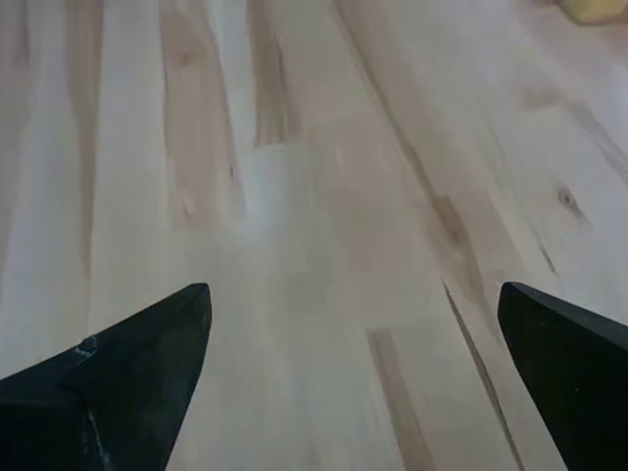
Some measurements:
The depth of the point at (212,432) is 18.2 cm.
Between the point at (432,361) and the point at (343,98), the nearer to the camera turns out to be the point at (432,361).
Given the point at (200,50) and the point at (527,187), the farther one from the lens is the point at (200,50).
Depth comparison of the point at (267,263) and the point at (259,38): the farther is the point at (259,38).
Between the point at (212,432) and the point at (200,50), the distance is 26.2 cm.
